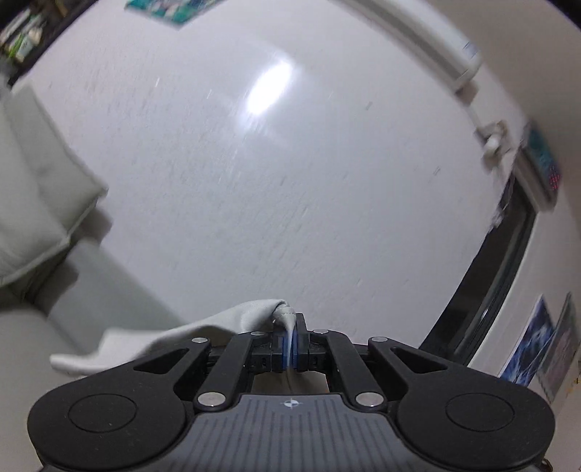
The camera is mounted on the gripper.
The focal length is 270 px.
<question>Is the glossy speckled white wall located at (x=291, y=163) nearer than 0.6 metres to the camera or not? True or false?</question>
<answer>false</answer>
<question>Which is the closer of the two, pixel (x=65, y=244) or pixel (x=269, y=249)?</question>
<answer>pixel (x=65, y=244)</answer>
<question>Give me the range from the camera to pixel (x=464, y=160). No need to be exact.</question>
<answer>1.02 metres</answer>
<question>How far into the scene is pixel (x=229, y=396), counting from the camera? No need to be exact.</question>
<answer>0.06 metres</answer>
